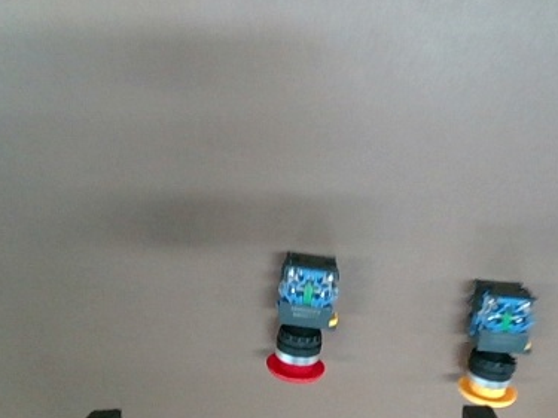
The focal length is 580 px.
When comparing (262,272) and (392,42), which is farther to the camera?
(262,272)

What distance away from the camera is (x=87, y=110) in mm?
351

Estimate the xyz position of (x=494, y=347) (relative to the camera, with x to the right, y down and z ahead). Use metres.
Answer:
(0.137, 0.088, 0.353)

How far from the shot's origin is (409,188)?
35.3cm

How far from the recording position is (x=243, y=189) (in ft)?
1.182

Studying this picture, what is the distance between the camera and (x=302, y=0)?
0.324 meters

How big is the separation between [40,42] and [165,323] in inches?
7.45

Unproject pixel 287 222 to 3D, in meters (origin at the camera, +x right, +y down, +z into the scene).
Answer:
(0.006, 0.008, 0.365)

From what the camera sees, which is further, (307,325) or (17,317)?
(17,317)

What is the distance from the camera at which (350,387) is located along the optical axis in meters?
0.399

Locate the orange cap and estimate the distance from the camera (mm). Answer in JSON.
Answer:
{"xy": [487, 391], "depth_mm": 363}

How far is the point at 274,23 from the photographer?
329mm

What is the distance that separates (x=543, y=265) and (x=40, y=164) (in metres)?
0.324

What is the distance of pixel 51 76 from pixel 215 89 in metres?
0.095

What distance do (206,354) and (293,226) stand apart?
0.362 ft

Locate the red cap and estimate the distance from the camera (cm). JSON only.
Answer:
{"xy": [293, 363], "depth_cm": 36.2}

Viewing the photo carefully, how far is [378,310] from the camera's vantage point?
38.0 centimetres

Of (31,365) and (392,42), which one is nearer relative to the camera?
(392,42)

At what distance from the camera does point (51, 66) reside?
1.130ft
